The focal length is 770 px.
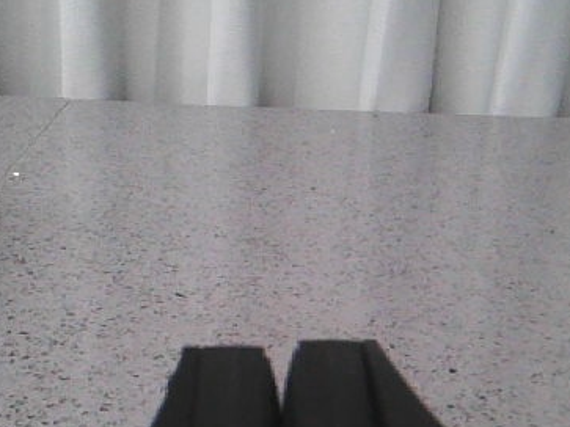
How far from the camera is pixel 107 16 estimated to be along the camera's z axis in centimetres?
67.5

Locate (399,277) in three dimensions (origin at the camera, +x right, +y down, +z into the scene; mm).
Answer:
(58, 32, 394)

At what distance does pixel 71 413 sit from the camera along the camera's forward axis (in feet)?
0.91

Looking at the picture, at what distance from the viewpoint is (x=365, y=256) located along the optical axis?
41.5 cm

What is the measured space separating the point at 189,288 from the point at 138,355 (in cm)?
6.1

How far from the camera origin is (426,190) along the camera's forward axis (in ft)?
1.69

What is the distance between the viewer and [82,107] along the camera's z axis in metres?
0.66

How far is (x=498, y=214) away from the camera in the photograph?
48.3cm

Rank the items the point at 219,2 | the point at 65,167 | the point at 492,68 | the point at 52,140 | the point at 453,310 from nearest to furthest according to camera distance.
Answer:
the point at 453,310
the point at 65,167
the point at 52,140
the point at 219,2
the point at 492,68

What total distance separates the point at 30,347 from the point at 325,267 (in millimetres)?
152

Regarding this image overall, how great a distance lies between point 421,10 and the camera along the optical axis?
0.69 metres

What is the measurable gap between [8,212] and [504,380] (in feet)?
0.93

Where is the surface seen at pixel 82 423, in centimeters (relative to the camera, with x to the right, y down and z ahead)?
(-7.1, 7.4, 27.3)

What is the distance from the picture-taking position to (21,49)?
70.4cm

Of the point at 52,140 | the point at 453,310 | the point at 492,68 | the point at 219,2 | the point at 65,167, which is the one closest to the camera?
the point at 453,310

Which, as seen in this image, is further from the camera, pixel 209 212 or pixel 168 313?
pixel 209 212

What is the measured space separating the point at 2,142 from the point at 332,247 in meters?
0.28

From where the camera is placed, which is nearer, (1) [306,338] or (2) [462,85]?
(1) [306,338]

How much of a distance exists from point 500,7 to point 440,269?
382 millimetres

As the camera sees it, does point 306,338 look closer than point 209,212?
Yes

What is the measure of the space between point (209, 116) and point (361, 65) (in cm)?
15.7

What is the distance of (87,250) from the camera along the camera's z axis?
1.314ft

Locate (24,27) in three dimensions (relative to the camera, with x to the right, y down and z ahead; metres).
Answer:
(-0.238, -0.170, 0.698)
